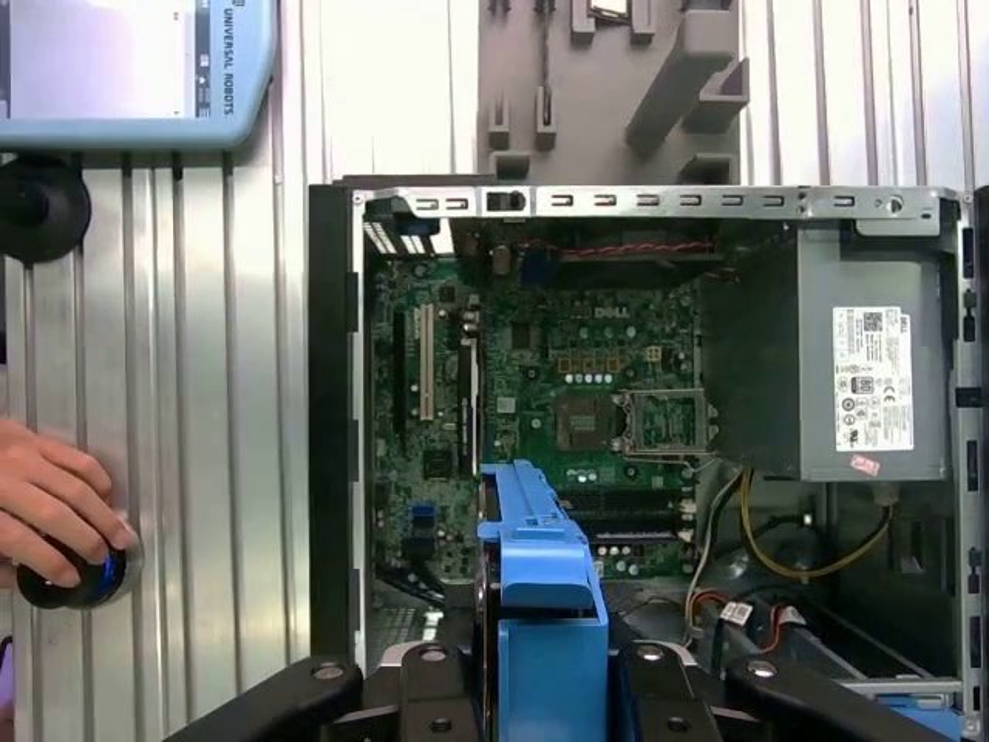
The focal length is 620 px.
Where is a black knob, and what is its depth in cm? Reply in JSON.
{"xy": [47, 209], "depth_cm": 47.1}
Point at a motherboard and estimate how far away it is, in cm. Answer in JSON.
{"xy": [502, 370], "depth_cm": 46.4}
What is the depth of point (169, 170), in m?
0.48
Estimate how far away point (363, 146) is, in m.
0.49
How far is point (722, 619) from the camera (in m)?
0.40
